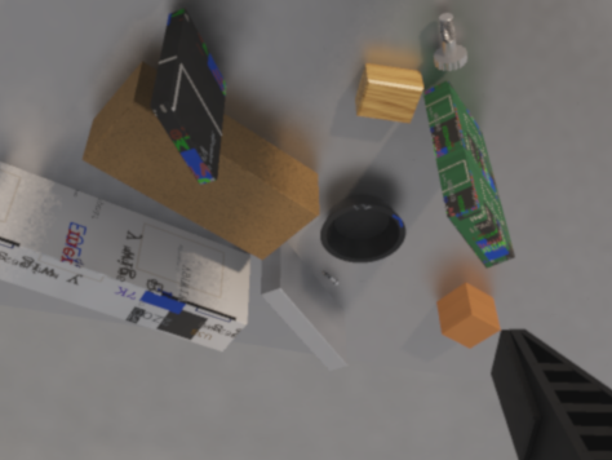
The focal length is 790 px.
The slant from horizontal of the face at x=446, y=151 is 90°.
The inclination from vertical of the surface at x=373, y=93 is 89°.
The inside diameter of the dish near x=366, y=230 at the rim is 52 millimeters.
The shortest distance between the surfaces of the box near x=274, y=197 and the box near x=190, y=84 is 10 millimeters.
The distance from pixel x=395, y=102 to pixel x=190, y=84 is 130 millimeters.
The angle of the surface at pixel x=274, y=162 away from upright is 0°.
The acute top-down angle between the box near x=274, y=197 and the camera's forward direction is 48°.
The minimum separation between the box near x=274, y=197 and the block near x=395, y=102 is 63 millimeters.
